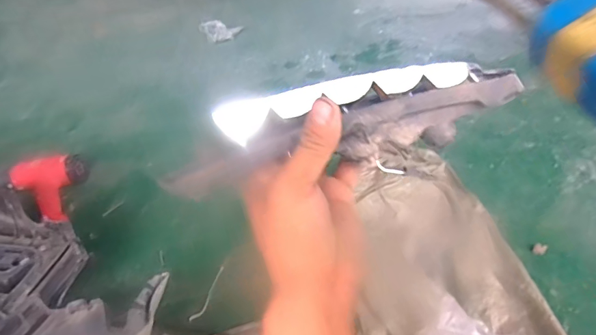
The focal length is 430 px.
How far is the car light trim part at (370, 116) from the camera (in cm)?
29.1
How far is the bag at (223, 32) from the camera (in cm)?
153.4
